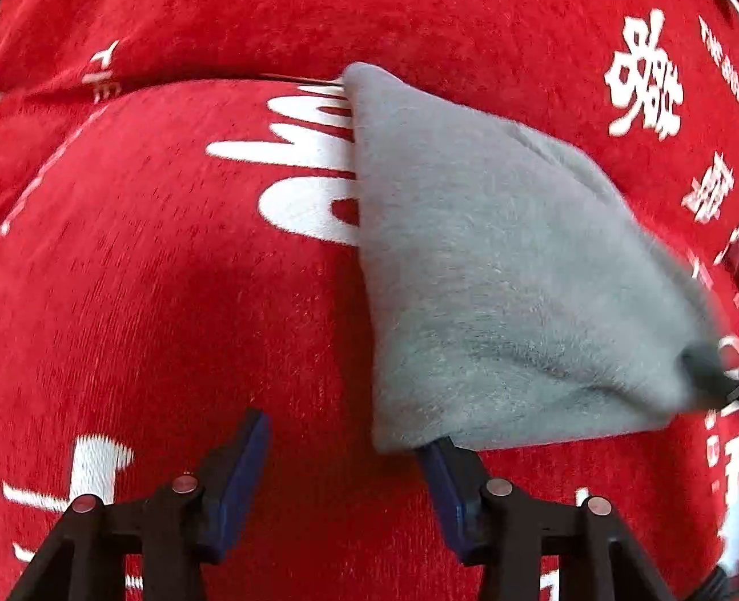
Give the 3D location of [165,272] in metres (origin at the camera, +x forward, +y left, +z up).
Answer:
(0.140, 0.092, 0.014)

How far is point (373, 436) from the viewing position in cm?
12.5

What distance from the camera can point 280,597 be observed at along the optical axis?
0.085 m

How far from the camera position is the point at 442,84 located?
299 mm

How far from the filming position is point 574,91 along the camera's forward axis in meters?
0.287

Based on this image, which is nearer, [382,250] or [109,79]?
[382,250]

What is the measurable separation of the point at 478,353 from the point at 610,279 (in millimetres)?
90

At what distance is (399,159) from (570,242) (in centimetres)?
8.9

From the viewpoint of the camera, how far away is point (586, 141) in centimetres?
34.7

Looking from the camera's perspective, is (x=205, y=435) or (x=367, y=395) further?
(x=367, y=395)

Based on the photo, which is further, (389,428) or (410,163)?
(410,163)

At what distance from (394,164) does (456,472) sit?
0.419 ft

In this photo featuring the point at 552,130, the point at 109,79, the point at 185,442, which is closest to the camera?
the point at 185,442

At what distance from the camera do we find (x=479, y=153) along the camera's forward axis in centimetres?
16.8

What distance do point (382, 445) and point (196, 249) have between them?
0.120 metres

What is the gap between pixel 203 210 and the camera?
166 mm

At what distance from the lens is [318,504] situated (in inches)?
4.21

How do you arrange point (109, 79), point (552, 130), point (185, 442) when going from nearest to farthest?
point (185, 442), point (109, 79), point (552, 130)

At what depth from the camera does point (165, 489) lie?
0.069 m

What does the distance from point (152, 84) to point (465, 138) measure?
0.302 m

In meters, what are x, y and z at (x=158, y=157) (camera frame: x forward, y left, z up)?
(0.187, 0.134, 0.096)

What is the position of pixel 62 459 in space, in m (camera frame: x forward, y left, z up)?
(0.086, 0.116, -0.059)
